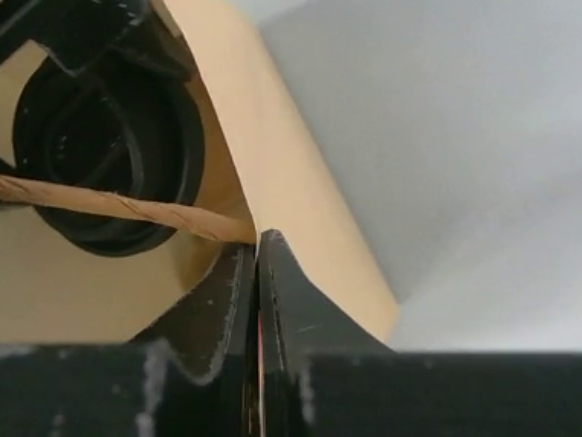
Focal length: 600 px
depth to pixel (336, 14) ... 0.389 metres
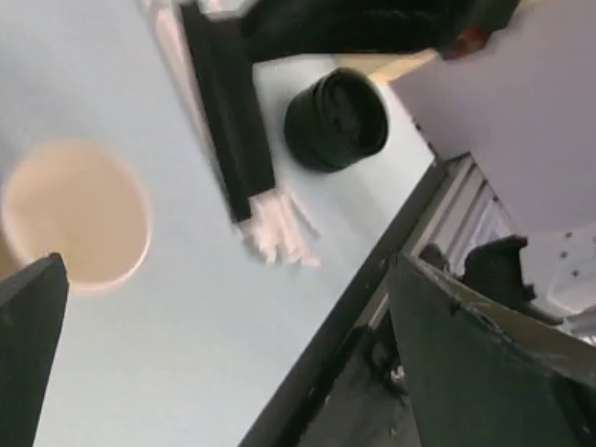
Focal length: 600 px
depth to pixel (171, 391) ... 0.428 metres
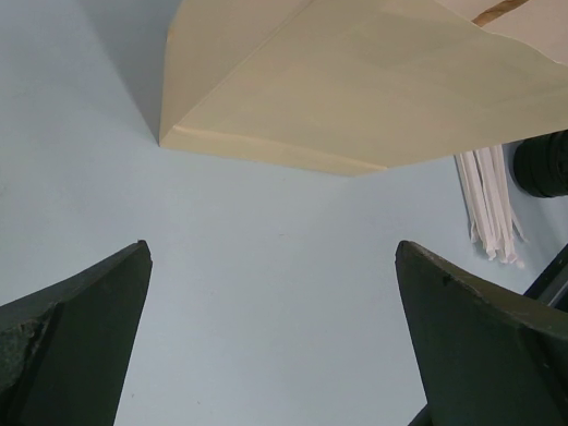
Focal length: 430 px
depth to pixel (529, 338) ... 0.073 metres
